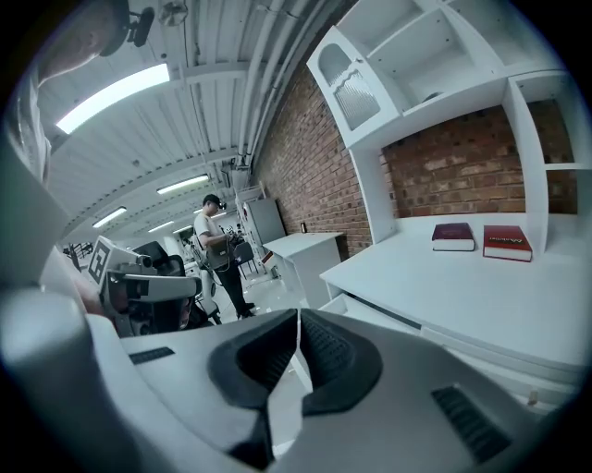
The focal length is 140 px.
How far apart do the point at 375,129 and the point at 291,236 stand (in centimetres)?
174.3

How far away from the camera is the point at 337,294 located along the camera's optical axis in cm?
56.8

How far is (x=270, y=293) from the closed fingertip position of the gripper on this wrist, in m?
2.15

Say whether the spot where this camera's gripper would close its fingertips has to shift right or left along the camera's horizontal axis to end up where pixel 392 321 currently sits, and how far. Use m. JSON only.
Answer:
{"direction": "right", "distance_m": 0.308}

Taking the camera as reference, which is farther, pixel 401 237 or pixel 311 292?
pixel 311 292

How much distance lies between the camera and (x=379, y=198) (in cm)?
67.8

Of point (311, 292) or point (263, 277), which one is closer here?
point (311, 292)

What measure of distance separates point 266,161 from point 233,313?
2.58 metres

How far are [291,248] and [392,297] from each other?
1.01 m

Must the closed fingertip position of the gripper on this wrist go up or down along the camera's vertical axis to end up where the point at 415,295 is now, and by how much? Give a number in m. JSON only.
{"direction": "down", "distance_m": 0.093}

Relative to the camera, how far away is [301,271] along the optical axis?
3.724 feet

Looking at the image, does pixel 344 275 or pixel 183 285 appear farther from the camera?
pixel 344 275

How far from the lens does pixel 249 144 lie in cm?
206.4

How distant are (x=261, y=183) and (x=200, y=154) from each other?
4.621 ft

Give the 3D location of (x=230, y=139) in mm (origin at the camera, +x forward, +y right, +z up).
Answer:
(2211, -1271, 1881)

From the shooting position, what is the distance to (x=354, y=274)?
47.3 cm

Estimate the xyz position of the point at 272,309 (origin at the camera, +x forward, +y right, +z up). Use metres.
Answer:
(1.639, -0.311, -0.917)

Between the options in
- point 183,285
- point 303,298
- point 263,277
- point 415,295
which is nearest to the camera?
point 183,285

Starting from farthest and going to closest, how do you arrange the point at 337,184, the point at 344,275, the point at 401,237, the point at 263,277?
the point at 263,277 → the point at 337,184 → the point at 401,237 → the point at 344,275

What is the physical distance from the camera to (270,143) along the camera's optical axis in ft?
6.51

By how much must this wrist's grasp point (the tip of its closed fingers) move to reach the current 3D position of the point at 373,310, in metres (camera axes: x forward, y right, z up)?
(0.314, 0.274, -0.207)

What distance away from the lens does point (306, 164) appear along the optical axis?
142.8 centimetres

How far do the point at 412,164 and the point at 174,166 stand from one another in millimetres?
3448

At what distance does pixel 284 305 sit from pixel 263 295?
0.56 meters

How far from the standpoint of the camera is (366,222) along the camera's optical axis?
1.02 meters

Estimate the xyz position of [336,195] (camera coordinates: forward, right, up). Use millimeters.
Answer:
(1221, 358, 379)

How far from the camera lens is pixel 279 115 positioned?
1477 millimetres
